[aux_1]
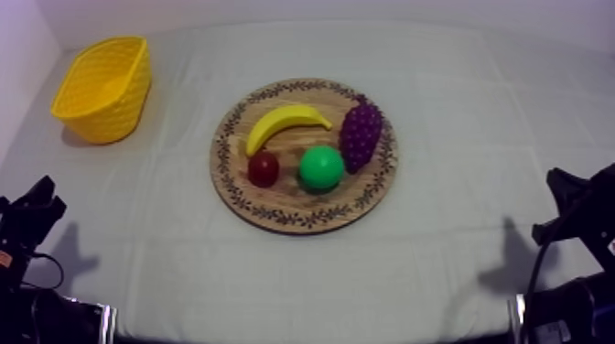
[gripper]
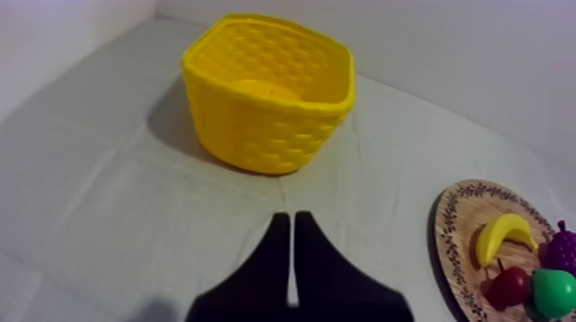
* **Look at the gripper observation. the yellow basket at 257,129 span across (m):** 0.18
